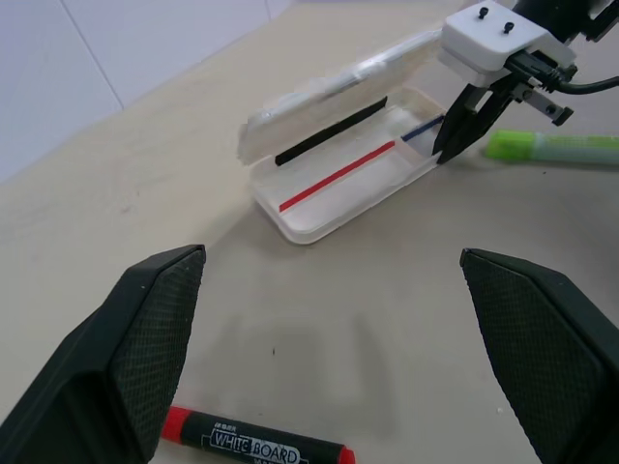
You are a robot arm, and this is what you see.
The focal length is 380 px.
The additional distance from the camera to pixel <590, 28>, beyond pixel <411, 392>, is 4 cm.
The distance from the camera to pixel <102, 63> is 49 cm.
Measured from the camera, the closer of pixel <271, 281> and pixel <287, 448> is pixel <287, 448>.
The range from the camera to pixel <87, 62> is 48 cm.
From the viewpoint of this photo, pixel <373, 385> is 20 cm away.
